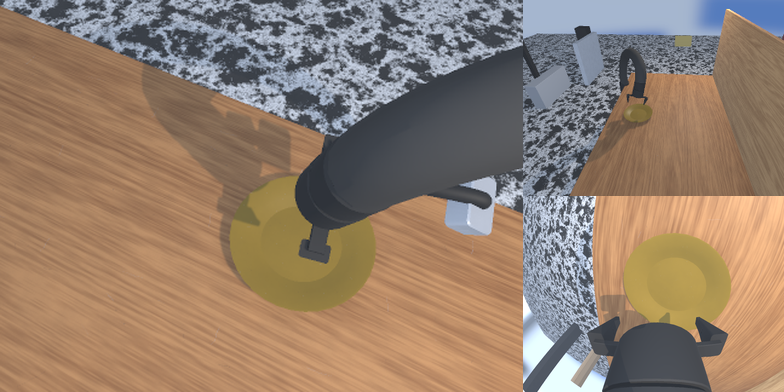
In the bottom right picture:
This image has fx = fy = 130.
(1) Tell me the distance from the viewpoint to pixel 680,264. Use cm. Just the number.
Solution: 21.5
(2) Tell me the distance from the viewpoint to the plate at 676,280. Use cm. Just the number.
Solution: 23.4
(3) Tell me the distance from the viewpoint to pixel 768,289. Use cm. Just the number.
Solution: 18.1
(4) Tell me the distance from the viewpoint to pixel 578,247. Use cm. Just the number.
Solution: 102.6
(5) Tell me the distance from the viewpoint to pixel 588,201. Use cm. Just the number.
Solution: 75.8
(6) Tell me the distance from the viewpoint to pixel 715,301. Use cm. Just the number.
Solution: 22.1
